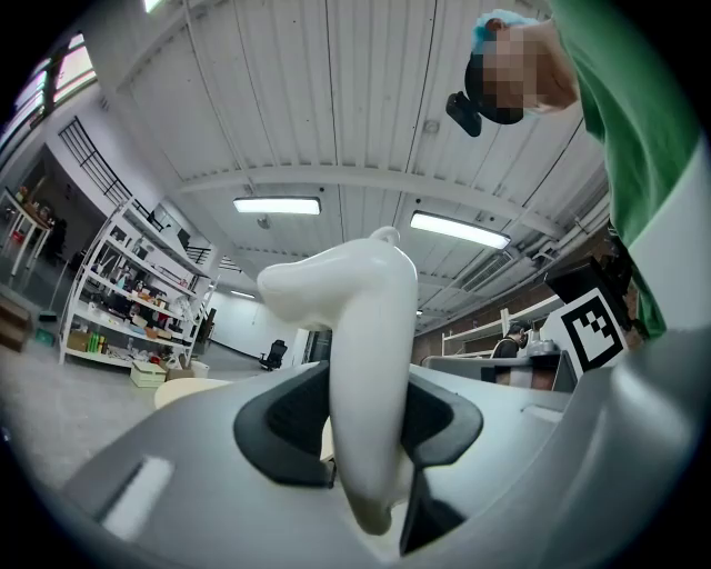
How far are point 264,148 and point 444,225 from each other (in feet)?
6.777

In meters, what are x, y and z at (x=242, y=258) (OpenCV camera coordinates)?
(-2.670, -0.530, 3.618)

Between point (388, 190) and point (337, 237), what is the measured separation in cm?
117.2

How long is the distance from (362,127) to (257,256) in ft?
10.470

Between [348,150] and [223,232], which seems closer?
[348,150]

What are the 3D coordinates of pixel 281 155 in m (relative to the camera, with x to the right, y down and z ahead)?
(-0.765, -1.347, 1.471)

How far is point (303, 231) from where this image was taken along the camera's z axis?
2642 mm

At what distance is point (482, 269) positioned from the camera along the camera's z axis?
7.665 ft

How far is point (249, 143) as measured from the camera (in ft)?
4.406

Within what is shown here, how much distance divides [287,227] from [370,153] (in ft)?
5.855

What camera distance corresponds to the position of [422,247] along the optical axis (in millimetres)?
2474

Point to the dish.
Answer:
(372, 323)

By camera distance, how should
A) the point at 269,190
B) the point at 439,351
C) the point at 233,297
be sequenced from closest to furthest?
the point at 269,190 → the point at 439,351 → the point at 233,297

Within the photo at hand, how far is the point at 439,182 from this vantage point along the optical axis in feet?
4.729

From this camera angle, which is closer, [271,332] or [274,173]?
[274,173]

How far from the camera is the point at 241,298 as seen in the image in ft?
17.916

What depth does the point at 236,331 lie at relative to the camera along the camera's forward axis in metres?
5.086

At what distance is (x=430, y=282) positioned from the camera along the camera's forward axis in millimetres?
3066
